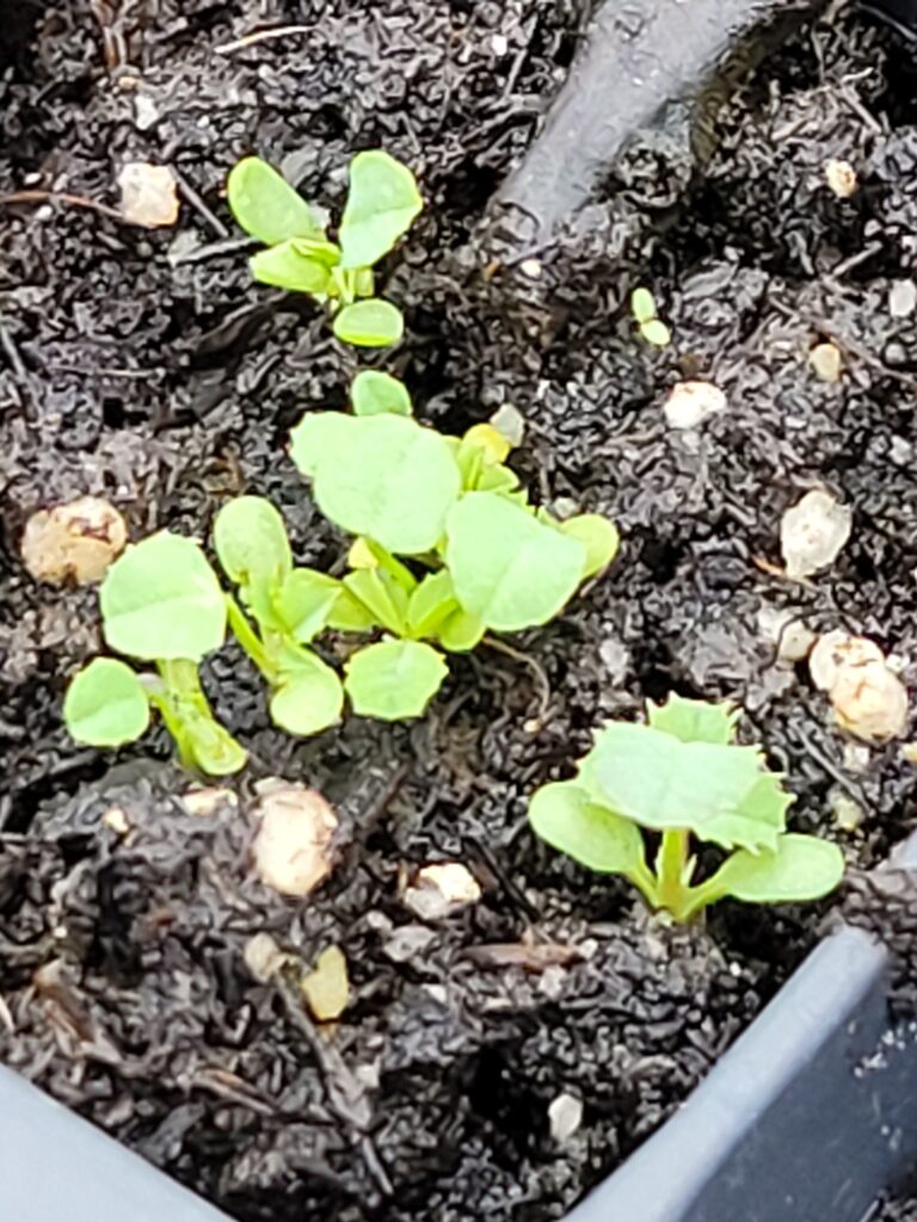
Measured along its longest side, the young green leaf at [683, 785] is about 1.3 cm.
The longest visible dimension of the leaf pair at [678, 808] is 2.0 cm.
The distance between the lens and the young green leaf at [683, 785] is 17.1 cm.
